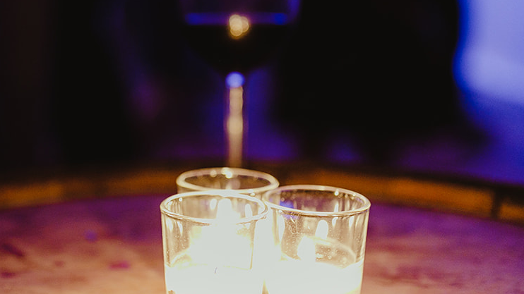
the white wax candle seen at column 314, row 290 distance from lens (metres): 0.569
